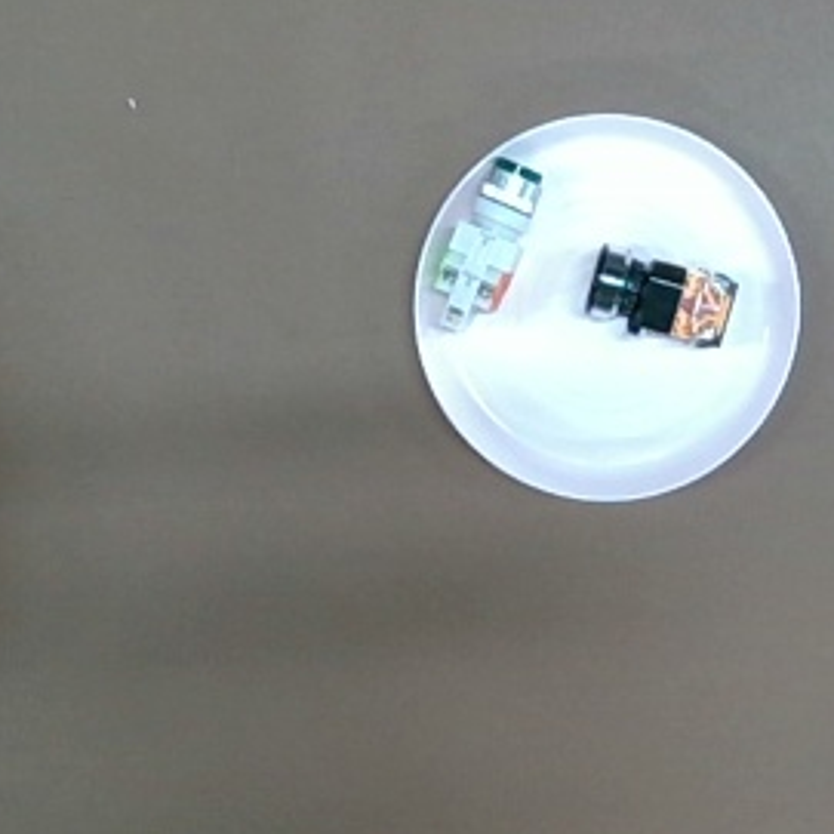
Does the pink plate at pixel <604, 457> have a width larger than 4 inches? Answer in JSON. Answer: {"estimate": true}
Which lateral direction should the pink plate at pixel <604, 457> be displaced in so that it is horizontally centred in the frame, the camera remaining stationary? Answer in JSON. Answer: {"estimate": "left"}
Considering only the image's vertical axis, to reach the orange switch at pixel <657, 296>, which way does the pink plate at pixel <604, 457> need to move? Answer in JSON. Answer: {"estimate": "up"}
